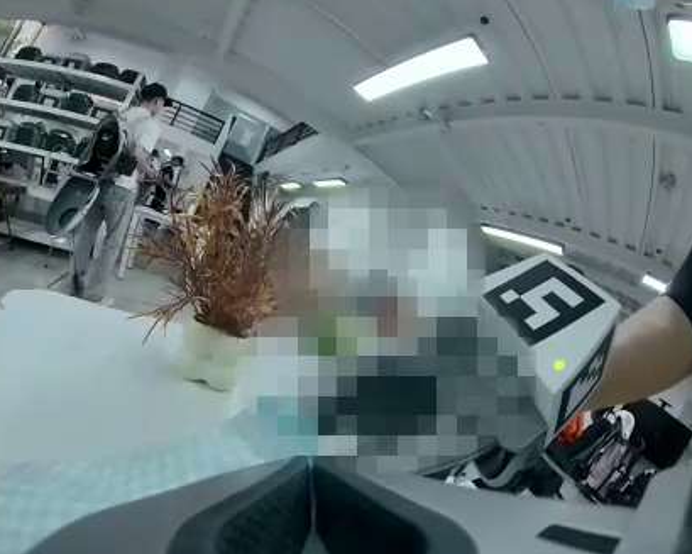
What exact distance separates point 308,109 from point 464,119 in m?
1.898

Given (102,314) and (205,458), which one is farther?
(102,314)

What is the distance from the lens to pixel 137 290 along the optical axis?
1953 millimetres

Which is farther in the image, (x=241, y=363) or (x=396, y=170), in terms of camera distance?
(x=396, y=170)

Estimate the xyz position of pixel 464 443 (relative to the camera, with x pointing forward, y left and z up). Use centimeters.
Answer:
(10.3, -6.0, -7.6)

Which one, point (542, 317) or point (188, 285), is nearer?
point (542, 317)

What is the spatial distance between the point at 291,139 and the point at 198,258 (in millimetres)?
4866

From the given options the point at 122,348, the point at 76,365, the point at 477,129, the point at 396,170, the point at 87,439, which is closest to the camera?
the point at 87,439

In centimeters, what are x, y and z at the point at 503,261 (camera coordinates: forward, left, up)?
(475.4, -303.7, 39.0)

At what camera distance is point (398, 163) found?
3.786 metres

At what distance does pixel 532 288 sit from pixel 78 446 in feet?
1.117

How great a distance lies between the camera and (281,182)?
470.7 centimetres

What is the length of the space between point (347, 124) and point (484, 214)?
2426mm

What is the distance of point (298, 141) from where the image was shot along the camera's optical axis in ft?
14.162

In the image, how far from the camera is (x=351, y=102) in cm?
288.2

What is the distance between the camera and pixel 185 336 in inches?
10.10

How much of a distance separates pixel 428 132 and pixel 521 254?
2.856m

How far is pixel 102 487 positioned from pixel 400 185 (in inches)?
177.62

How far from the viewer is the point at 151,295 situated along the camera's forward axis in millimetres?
1999

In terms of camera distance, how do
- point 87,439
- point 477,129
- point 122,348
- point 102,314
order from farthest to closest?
point 477,129
point 102,314
point 122,348
point 87,439

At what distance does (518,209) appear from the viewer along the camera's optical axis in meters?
3.330

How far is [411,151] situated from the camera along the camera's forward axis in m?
3.340

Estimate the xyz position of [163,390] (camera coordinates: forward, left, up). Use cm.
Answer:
(21.9, 20.2, -11.9)
